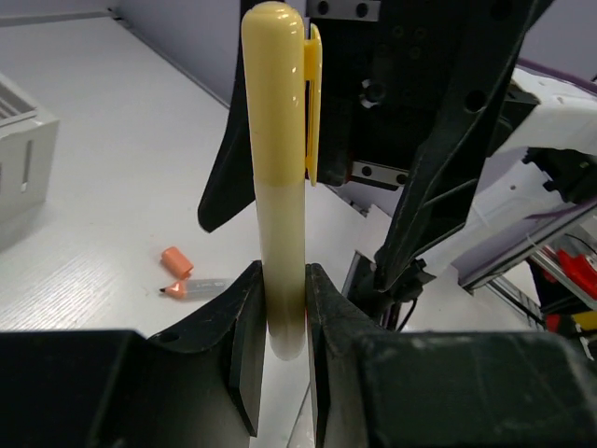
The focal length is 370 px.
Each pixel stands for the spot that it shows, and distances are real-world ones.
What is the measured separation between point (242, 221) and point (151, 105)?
0.282 meters

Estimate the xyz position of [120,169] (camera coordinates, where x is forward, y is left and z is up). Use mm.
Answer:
(531, 264, 87)

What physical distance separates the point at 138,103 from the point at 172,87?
0.108 metres

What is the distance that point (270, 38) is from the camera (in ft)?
0.260

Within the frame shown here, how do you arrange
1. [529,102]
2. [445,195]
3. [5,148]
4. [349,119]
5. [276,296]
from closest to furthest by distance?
[276,296]
[445,195]
[349,119]
[529,102]
[5,148]

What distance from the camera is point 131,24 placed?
2.682ft

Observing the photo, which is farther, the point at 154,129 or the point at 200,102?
the point at 200,102

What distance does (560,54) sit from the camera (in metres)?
0.591

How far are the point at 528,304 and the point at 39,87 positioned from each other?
1186mm

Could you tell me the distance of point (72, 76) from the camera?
0.593m

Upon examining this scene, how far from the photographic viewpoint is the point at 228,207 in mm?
173

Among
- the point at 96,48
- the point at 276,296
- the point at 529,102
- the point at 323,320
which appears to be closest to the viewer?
the point at 323,320

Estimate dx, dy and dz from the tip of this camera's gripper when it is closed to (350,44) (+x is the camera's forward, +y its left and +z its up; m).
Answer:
(0.025, -0.029, 0.105)

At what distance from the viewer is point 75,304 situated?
1.270 ft

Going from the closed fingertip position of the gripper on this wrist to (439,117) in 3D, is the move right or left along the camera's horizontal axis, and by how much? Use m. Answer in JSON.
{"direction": "right", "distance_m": 0.061}

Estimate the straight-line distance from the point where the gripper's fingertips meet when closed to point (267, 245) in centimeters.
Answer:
3.8

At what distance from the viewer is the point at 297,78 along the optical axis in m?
0.086

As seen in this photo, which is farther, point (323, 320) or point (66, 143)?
point (66, 143)

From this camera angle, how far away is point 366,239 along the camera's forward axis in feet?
2.489

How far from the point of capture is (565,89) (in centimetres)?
32.6

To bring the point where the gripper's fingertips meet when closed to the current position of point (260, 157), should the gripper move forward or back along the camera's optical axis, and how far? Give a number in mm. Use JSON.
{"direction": "back", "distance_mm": 52}

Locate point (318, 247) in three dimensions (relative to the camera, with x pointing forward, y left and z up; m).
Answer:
(0.666, -0.032, -0.034)

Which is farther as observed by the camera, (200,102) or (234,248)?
(200,102)

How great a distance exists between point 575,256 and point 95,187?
58.72 inches

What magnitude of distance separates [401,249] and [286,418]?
0.363 m

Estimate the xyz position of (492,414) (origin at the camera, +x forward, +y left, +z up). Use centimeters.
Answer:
(3.0, -1.6, -1.5)

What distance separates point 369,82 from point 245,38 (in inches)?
4.33
